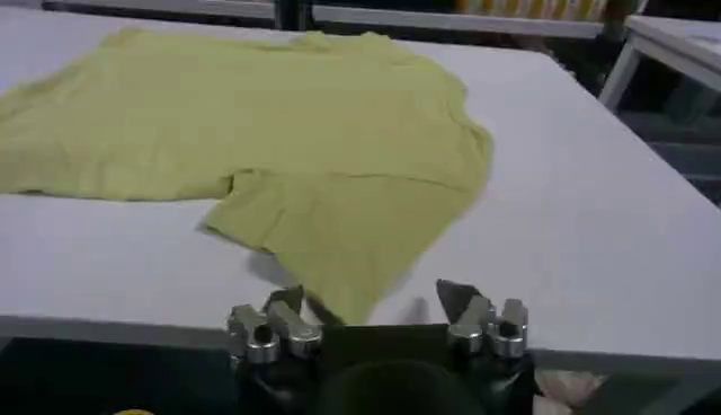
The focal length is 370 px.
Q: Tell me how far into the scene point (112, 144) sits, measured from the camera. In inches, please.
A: about 14 inches
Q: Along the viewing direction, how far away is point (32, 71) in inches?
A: about 18 inches
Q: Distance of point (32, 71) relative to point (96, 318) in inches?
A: about 17 inches
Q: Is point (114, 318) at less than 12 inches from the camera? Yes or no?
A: yes
